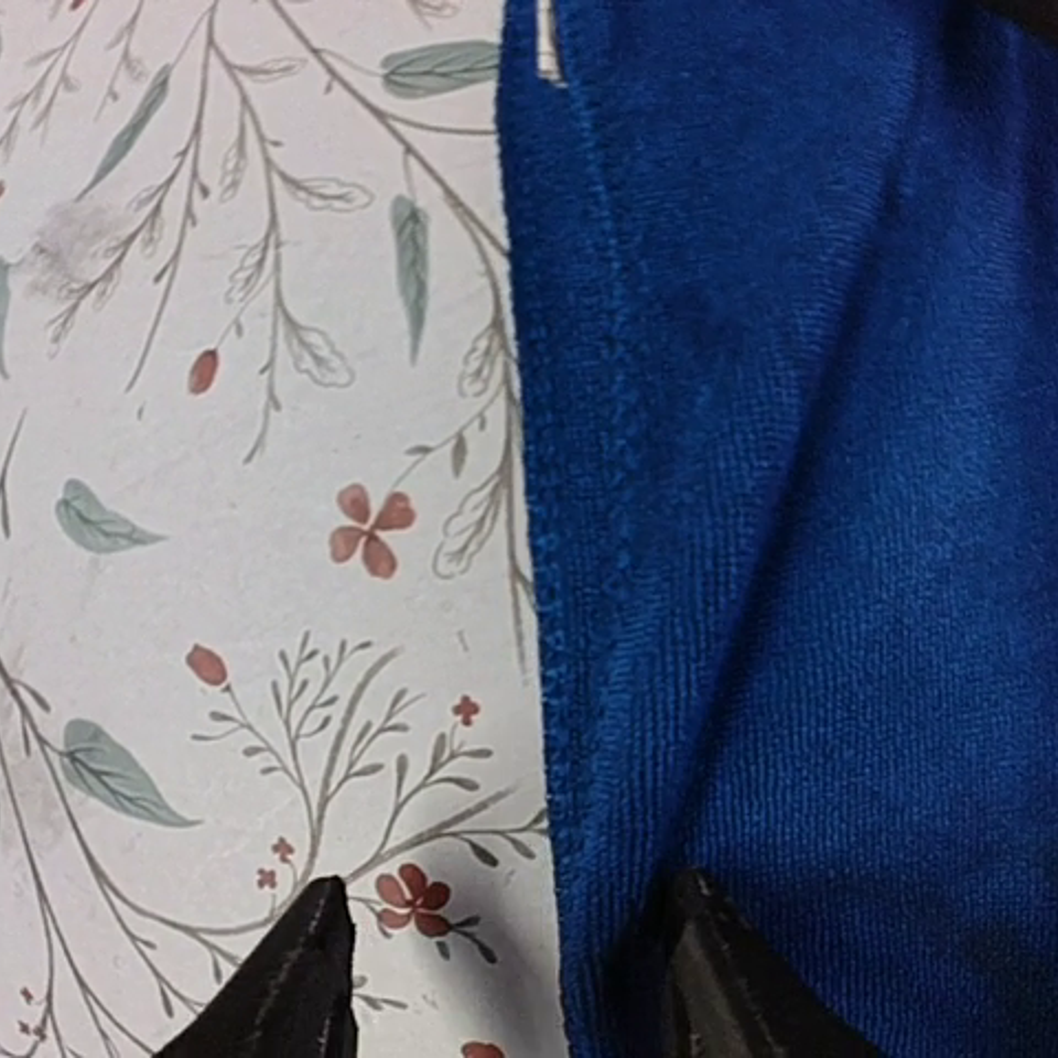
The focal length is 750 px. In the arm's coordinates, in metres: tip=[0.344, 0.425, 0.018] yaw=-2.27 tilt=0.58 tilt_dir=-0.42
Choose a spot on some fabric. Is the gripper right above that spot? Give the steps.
Fabric: at (164, 596)
Spot straight below the gripper: (518, 885)
Error right in the picture ≈ -0.059 m
Error up in the picture ≈ 0.045 m
Picture right, in the arm's axes = (cos(yaw), sin(yaw)) = (cos(-2.27), sin(-2.27)) = (-0.644, -0.765)
Picture up, in the arm's axes = (-sin(yaw), cos(yaw)) = (0.765, -0.644)
Move = error right · picture right + error up · picture up = -0.059 · (-0.644, -0.765) + 0.045 · (0.765, -0.644) = (0.072, 0.016) m
Goal = tip + move = (0.344, 0.425) + (0.072, 0.016) = (0.416, 0.441) m
Length of the move = √(0.072² + 0.016²) = 0.074 m
Lined up (within 0.02 m)? 0.074 ≥ 0.02, so no
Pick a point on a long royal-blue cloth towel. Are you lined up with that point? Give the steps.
Long royal-blue cloth towel: at (858, 254)
Spot straight below the gripper: (518, 885)
Error right in the picture ≈ 0.054 m
Error up in the picture ≈ 0.090 m
Picture right, in the arm's axes = (cos(yaw), sin(yaw)) = (cos(-2.27), sin(-2.27)) = (-0.644, -0.765)
Picture up, in the arm's axes = (-sin(yaw), cos(yaw)) = (0.765, -0.644)
Move = error right · picture right + error up · picture up = 0.054 · (-0.644, -0.765) + 0.090 · (0.765, -0.644) = (0.034, -0.099) m
Goal = tip + move = (0.344, 0.425) + (0.034, -0.099) = (0.378, 0.326) m
Length of the move = √(0.034² + (-0.099)²) = 0.105 m
Lined up (within 0.02 m)? 0.105 ≥ 0.02, so no
